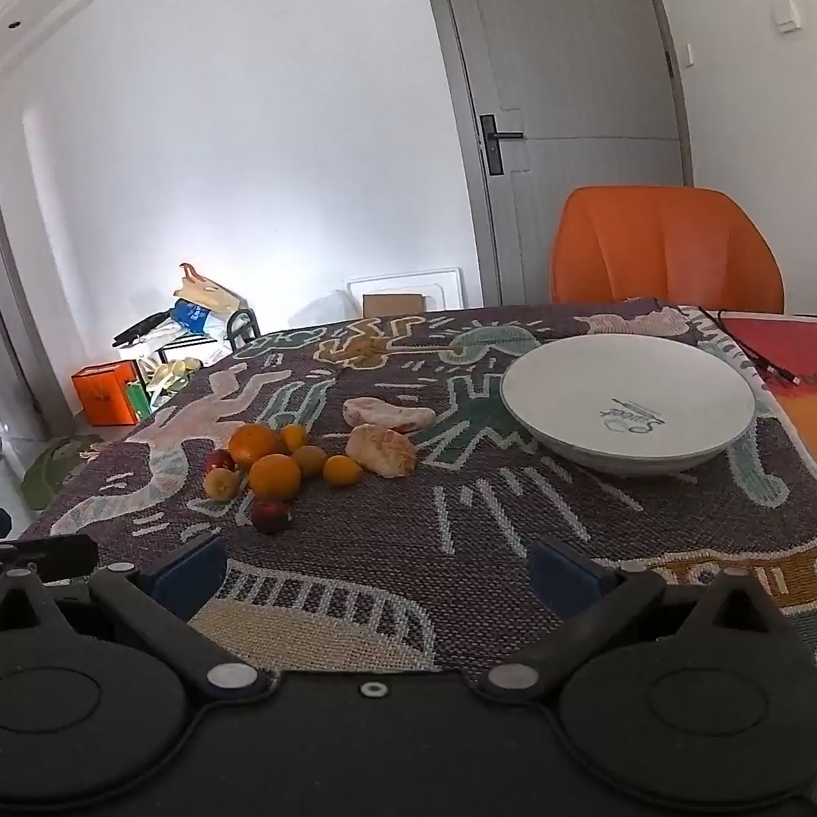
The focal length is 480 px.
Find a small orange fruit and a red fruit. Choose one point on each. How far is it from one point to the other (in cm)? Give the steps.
Small orange fruit: at (273, 479), depth ≈ 33.8 cm
Red fruit: at (270, 516), depth ≈ 31.5 cm
Offset in the image plane ≈ 2.3 cm
Depth offset = 33.8 − 31.5 = 2.3 cm
Total distance = √(offset in the image plane² + depth offset²) = √(2.3² + 2.3²) = 3.3 cm
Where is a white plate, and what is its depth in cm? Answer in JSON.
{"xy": [619, 403], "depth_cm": 36.5}
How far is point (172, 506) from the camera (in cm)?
36.6
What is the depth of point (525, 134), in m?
1.44
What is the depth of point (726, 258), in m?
0.68
